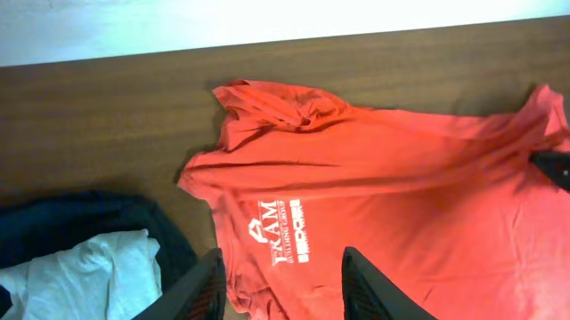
Is the T-shirt at (414, 187) out of reach for the gripper fingertips if they can only go 19 centimetres in a straight line? yes
How must the T-shirt at (414, 187) translate in the camera frame (left/right, up/down, forward/back) to arrive where the dark garment at (48, 225) is? I need it in cm. left 54.4 centimetres; down 4.4 centimetres; back 9.5 centimetres
